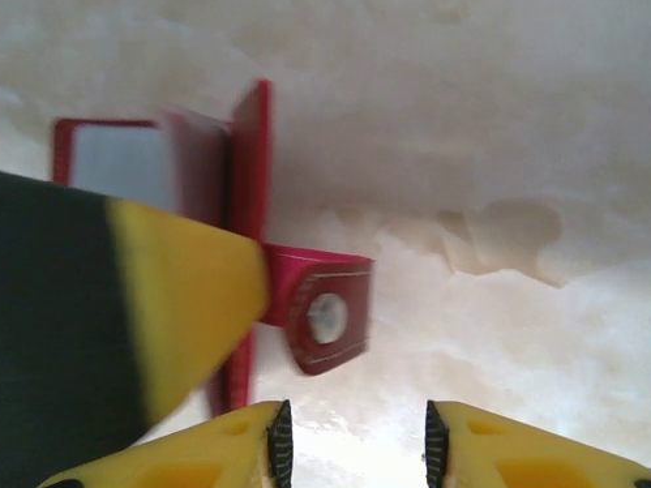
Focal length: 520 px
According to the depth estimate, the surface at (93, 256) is 7.6 centimetres from the camera.
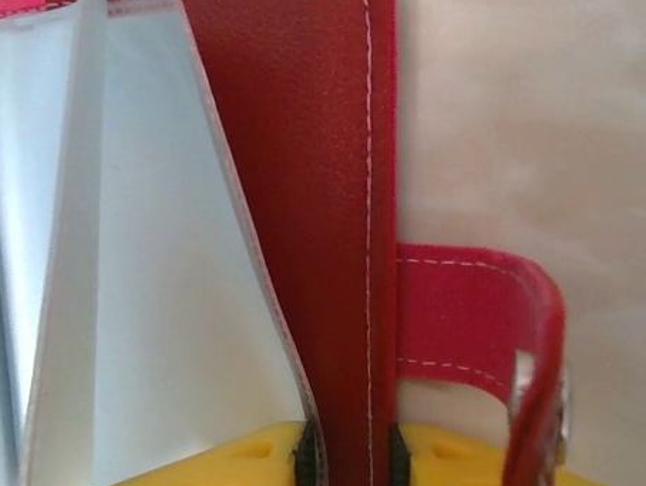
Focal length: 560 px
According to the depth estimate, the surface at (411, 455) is 7.7 centimetres from the camera.
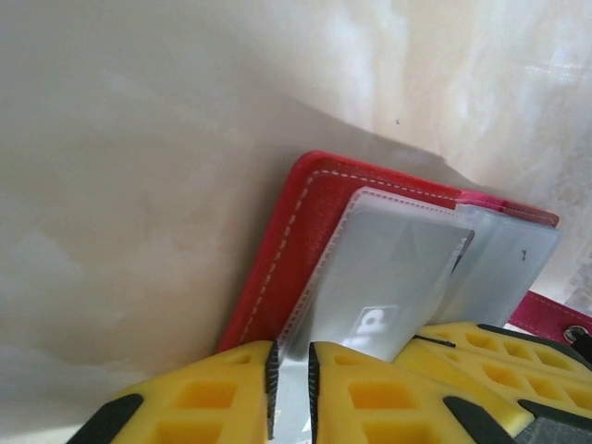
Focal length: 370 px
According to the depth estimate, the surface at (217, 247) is 7.6 centimetres from the camera.
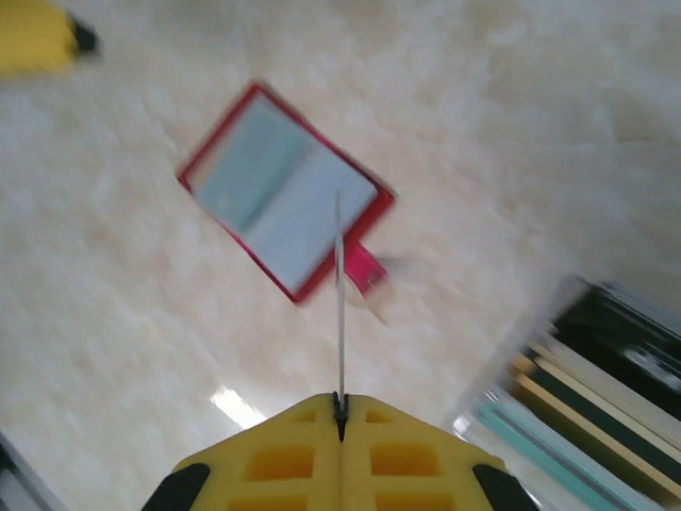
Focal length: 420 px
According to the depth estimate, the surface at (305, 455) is 7.0 centimetres from the camera.
